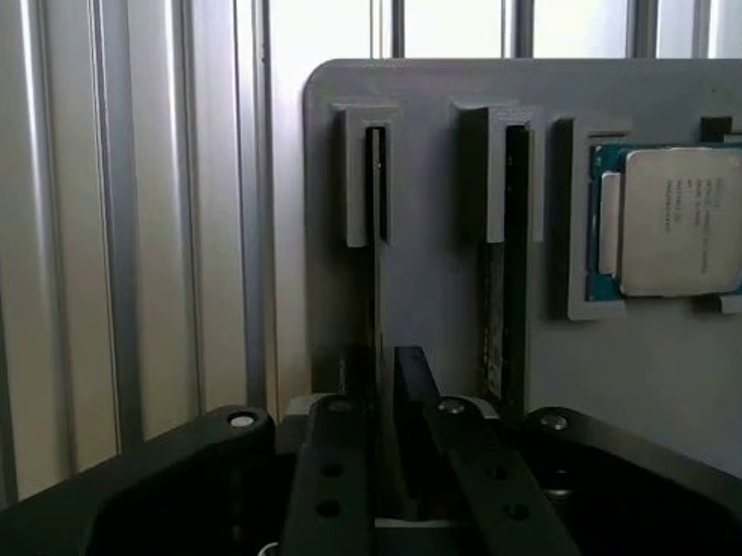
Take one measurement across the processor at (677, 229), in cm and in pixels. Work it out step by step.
True size ~ 4.3 cm
Opposite edges: (676, 144), (678, 295)
Size in the image = sqrt((678 - 676)**2 + (295 - 144)**2) = 151 px
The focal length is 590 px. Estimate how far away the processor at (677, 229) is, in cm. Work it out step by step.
Depth = focal length * true size / size in the image = 590 * 4.3 / 151 = 16.8 cm
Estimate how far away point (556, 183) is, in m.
0.173
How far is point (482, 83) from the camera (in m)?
0.173
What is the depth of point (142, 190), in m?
0.175
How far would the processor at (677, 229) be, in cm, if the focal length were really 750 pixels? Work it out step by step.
Depth = focal length * true size / size in the image = 750 * 4.3 / 151 = 21.4 cm
